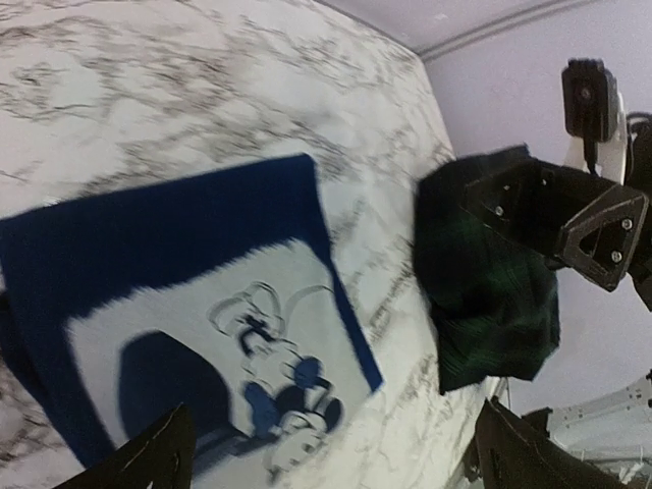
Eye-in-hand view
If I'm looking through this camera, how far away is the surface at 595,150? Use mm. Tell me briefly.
From where the picture was taken, the surface at 595,150 is about 183 mm away.
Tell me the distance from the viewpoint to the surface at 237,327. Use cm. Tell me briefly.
The surface at 237,327 is at a depth of 19.4 cm.
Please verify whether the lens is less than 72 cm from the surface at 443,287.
Yep.
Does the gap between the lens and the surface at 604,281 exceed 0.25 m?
Nope.
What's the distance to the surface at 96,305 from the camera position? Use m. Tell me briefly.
The range from the camera to the surface at 96,305 is 0.140 m.
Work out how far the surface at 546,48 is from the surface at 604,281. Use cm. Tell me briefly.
The estimated distance from the surface at 604,281 to the surface at 546,48 is 60.6 cm.
